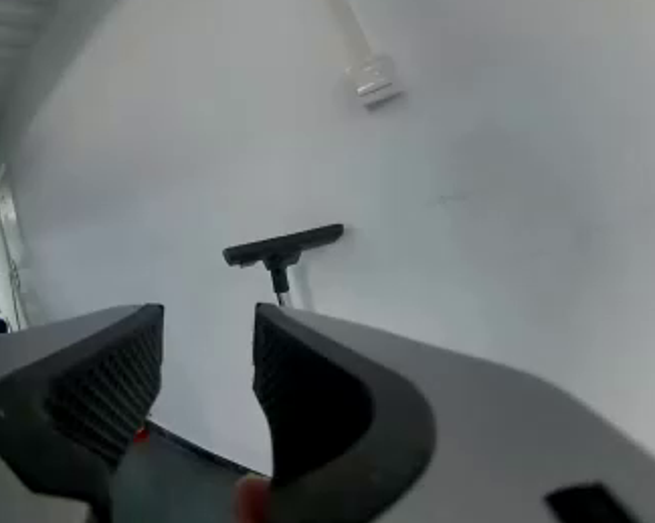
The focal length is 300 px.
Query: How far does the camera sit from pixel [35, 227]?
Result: approx. 1.640 meters
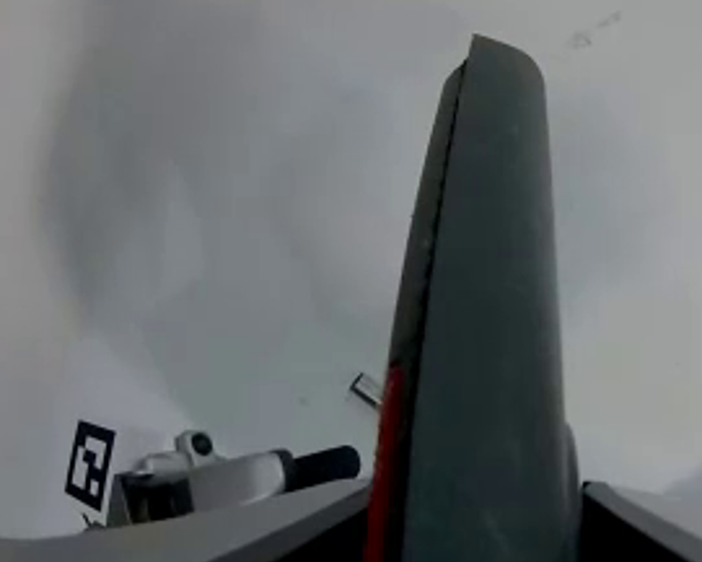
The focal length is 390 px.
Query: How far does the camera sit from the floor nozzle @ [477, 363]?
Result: approx. 0.090 meters
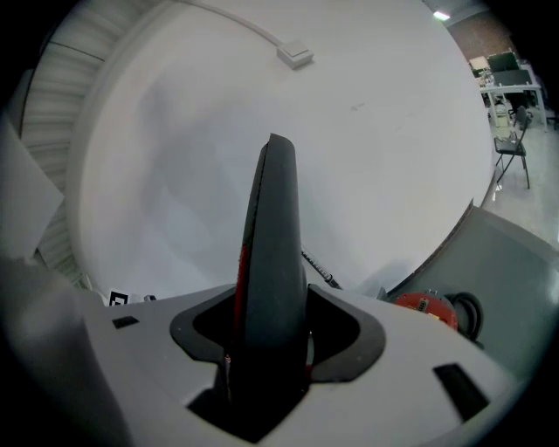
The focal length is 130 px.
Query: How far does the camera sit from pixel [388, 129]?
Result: approx. 0.352 meters
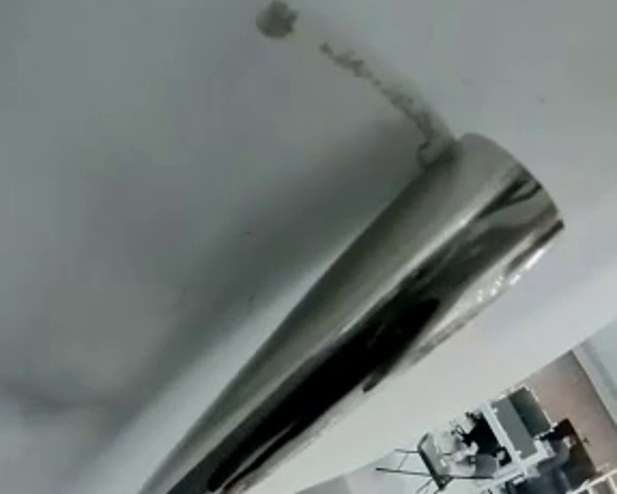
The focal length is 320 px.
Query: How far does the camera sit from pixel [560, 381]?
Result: approx. 4.248 meters
